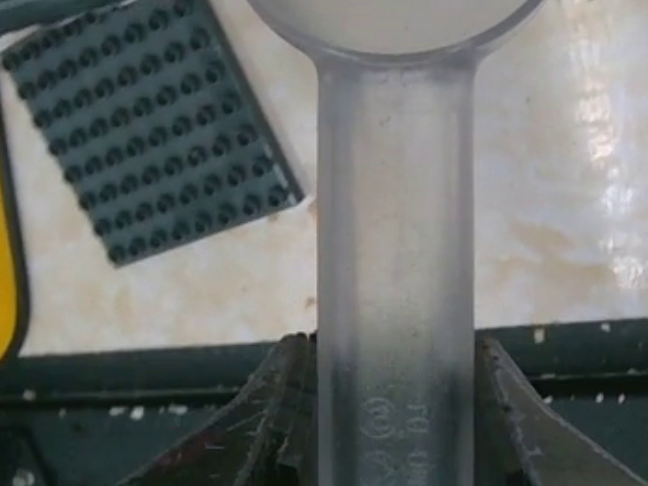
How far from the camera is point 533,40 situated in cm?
31.9

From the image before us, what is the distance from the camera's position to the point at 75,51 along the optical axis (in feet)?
1.34

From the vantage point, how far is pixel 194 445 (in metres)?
0.09

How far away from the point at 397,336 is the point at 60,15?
0.23m

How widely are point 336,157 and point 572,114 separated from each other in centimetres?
23.1

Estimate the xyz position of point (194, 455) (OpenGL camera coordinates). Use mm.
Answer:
(-13, -22, -88)

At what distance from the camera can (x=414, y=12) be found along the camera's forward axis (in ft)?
0.38

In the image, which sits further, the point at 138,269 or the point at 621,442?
the point at 138,269

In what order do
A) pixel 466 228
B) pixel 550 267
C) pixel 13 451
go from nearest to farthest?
1. pixel 466 228
2. pixel 550 267
3. pixel 13 451

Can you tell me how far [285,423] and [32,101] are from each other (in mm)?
382

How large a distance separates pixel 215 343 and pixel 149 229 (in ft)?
0.25

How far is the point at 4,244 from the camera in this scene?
495mm

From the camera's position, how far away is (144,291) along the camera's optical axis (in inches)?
18.64

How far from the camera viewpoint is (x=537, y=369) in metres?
0.39

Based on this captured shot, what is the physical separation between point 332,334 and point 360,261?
1.2 centimetres

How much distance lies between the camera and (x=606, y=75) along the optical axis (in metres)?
0.31

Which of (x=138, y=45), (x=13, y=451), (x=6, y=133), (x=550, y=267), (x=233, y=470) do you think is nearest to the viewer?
(x=233, y=470)

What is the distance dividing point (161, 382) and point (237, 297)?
9.8 centimetres

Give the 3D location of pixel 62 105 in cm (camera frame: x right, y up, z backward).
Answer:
(-13.1, 7.0, -42.5)

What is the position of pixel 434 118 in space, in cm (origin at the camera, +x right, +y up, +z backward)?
(1.7, 1.8, -11.8)

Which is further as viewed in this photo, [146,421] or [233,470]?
[146,421]

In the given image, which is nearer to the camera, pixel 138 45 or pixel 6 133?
pixel 138 45

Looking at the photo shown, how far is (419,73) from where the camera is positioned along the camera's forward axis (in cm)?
11.8
